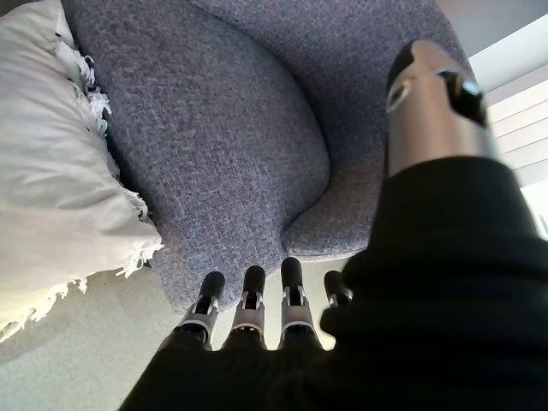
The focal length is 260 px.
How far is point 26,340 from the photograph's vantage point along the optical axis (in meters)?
0.47

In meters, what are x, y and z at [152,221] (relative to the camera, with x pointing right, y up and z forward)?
(-0.175, -0.017, 0.383)

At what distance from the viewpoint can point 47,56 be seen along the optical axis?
1.148ft

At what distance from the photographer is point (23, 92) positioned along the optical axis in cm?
32.2

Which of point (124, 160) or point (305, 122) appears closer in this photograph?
point (124, 160)

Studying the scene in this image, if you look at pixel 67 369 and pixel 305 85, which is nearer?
pixel 67 369

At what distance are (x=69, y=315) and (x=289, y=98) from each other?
693mm

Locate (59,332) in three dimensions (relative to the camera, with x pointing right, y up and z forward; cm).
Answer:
(-41.6, -24.0, 50.9)

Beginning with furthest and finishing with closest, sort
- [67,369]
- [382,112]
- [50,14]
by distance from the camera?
[382,112] → [67,369] → [50,14]

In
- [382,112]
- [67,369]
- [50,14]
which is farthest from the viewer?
[382,112]

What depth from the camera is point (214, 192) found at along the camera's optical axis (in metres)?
0.41

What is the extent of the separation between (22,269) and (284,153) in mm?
473

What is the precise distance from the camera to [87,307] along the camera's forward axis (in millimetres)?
555

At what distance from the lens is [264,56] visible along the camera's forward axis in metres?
0.65

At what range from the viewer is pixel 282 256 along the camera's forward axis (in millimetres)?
491

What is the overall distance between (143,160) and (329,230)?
31.6cm

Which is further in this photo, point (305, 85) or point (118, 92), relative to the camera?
point (305, 85)

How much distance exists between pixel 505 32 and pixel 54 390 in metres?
1.32

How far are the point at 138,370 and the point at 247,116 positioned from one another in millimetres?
606

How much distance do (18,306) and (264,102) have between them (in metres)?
0.57

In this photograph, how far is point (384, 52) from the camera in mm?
678

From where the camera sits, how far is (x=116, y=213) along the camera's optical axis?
338 mm

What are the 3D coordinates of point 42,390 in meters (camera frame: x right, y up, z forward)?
(-0.416, -0.327, 0.464)
